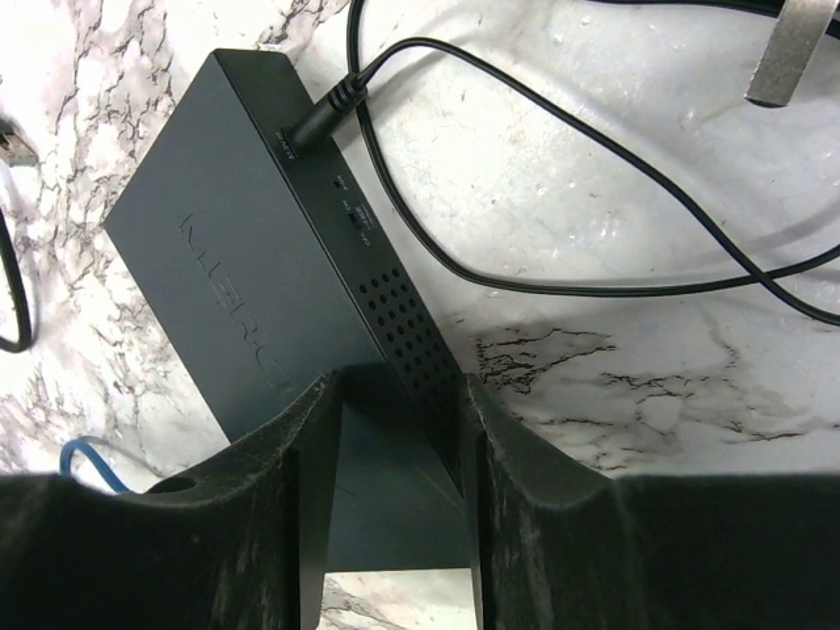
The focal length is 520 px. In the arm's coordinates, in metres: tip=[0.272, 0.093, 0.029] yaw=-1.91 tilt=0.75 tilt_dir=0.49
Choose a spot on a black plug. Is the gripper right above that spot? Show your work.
Black plug: at (339, 101)
Spot straight below the gripper: (403, 386)
Gap right in the picture ≈ -0.019 m
Gap up in the picture ≈ 0.076 m
Picture right, in the arm's axes = (cos(yaw), sin(yaw)) = (cos(-1.91), sin(-1.91)) = (-0.333, -0.943)
Picture up, in the arm's axes = (-sin(yaw), cos(yaw)) = (0.943, -0.333)
Move = gap right × picture right + gap up × picture up = -0.019 × (-0.333, -0.943) + 0.076 × (0.943, -0.333) = (0.078, -0.007) m
Target = tip + move = (0.272, 0.093) + (0.078, -0.007) = (0.350, 0.086) m
Length of the move = √(0.078² + (-0.007)²) = 0.078 m
Lined up (within 0.02 m)? 0.078 ≥ 0.02, so no
